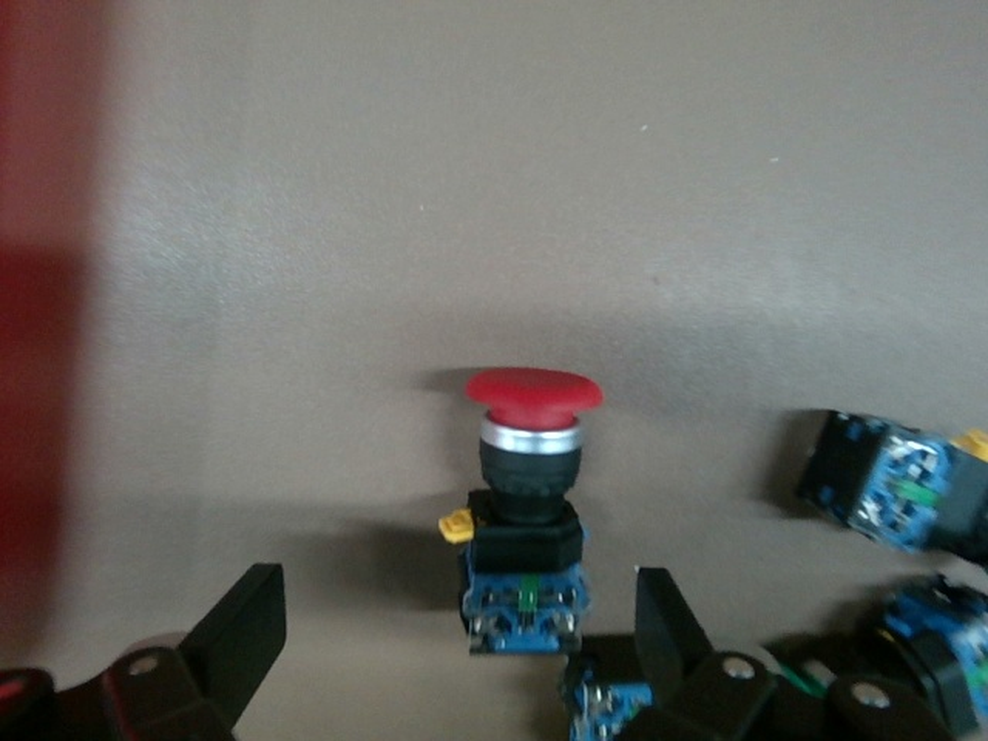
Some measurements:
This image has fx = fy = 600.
To line the gripper up with the red-capped button, it should move 0.02 m right and 0.06 m up.
The distance from the camera to the red-capped button is 0.16 m.
